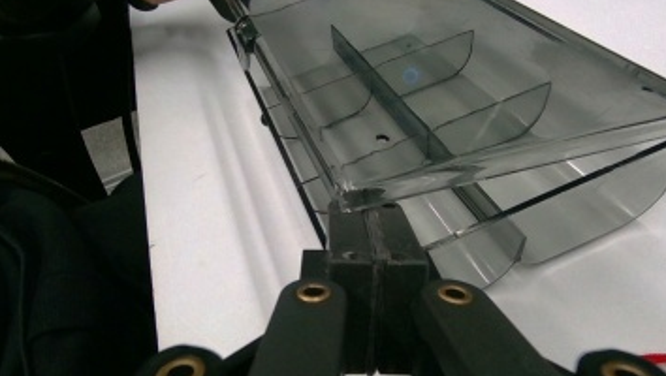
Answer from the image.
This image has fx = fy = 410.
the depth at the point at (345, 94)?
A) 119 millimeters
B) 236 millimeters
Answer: B) 236 millimeters
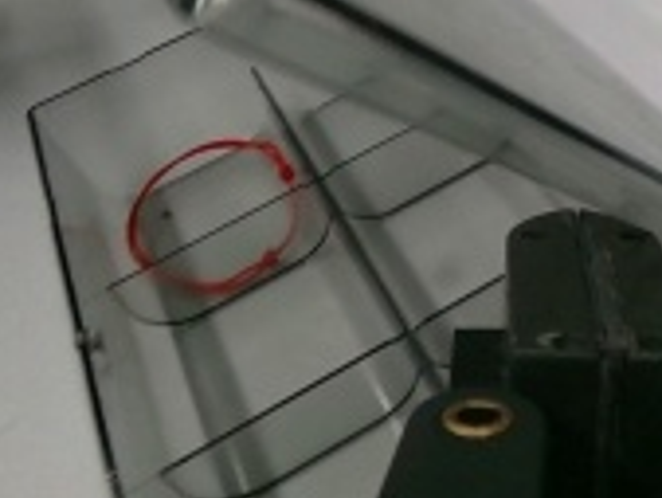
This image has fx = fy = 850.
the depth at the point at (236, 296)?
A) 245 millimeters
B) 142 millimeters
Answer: A) 245 millimeters
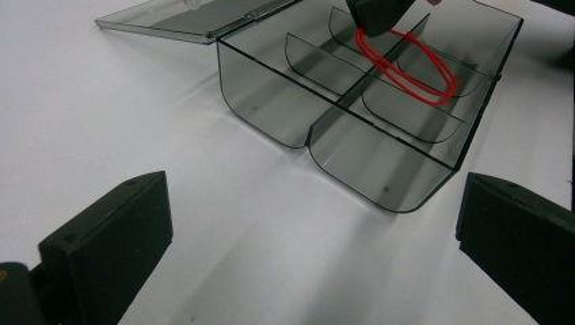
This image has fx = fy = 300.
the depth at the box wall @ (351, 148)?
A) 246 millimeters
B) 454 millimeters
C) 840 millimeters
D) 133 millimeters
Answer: D) 133 millimeters
